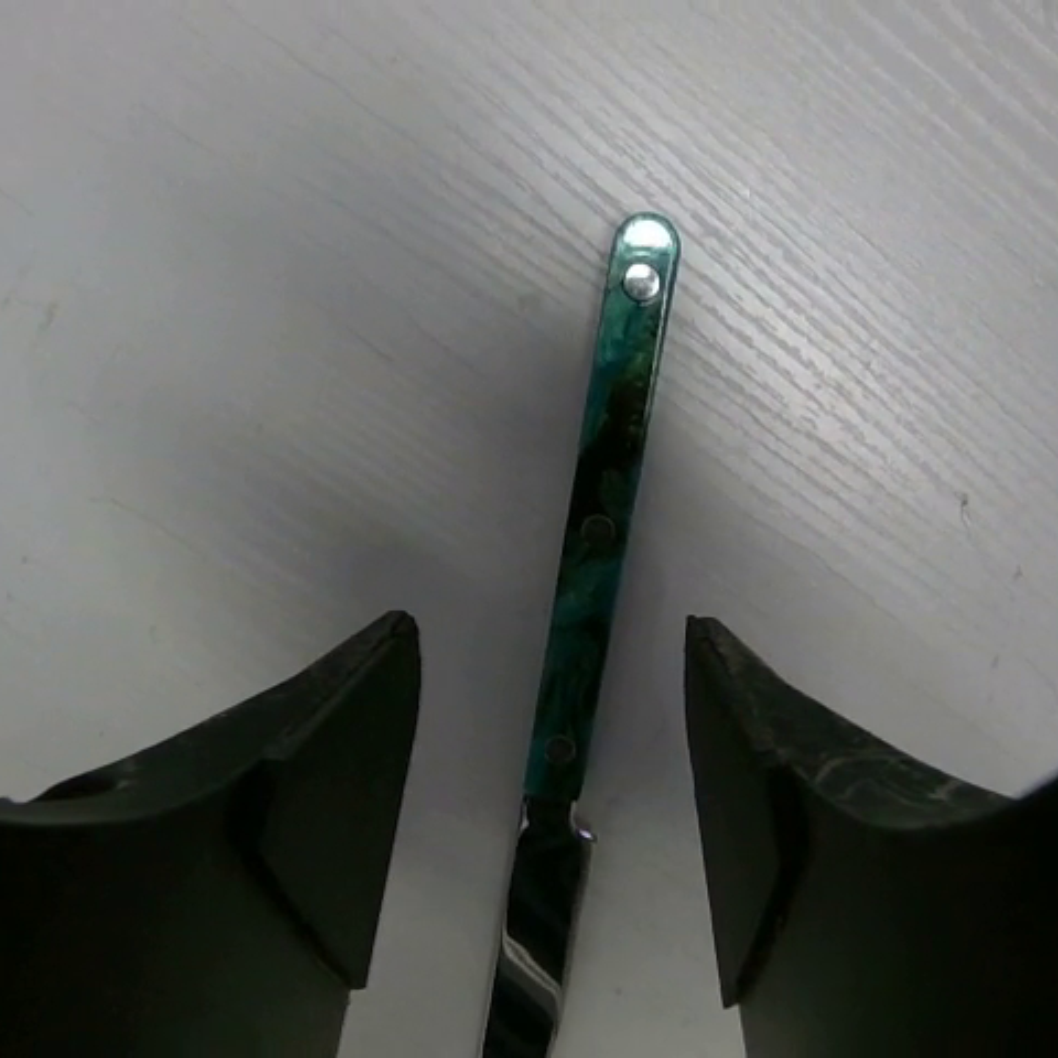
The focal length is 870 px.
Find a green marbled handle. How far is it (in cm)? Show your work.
Pixel: (633, 325)
Edges: (546, 798), (652, 214)
Size in pixels = √((652 − 546)² + (798 − 214)²) = 594 px
True size ≈ 11.6 cm
Distance = focal length × true size ÷ size in pixels = 870 × 11.6 ÷ 594 = 17.0 cm
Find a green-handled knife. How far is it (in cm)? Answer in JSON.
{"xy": [545, 876], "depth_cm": 18.6}
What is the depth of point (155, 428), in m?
0.168
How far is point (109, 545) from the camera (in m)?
0.174
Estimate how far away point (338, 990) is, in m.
0.101
